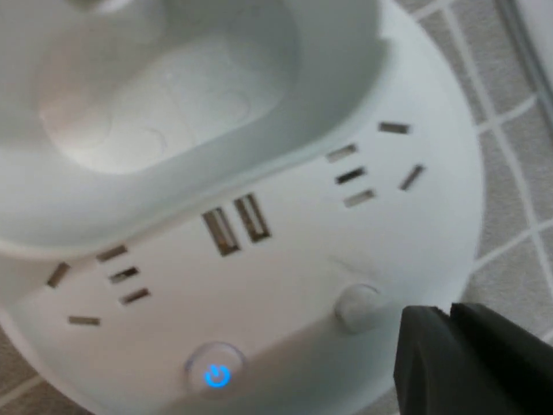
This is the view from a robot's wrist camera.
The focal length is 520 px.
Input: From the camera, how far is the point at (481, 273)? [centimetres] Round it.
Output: Depth: 17 cm.
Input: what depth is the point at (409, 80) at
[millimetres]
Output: It's 130 mm away.
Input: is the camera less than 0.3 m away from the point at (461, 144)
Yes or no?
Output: yes
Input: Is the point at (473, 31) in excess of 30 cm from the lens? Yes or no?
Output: no
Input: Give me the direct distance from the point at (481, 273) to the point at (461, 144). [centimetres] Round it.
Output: Around 6 cm.
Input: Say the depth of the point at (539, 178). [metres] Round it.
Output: The depth is 0.17 m.
